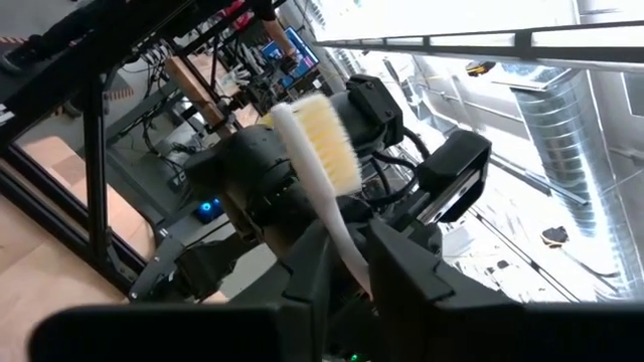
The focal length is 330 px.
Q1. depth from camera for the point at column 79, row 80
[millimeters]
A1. ~442mm

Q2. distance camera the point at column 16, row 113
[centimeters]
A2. ~44.7cm

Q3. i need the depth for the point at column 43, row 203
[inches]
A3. ~20.0in

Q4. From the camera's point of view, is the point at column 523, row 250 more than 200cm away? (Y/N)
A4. Y

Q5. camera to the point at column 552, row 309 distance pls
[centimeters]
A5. ~3.5cm

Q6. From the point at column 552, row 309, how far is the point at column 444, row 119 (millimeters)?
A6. ~5392mm

